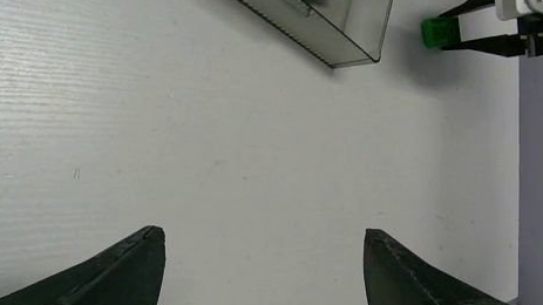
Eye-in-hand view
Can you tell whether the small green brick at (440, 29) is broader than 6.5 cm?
No.
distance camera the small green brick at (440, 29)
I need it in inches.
Estimated at 20.1 in.
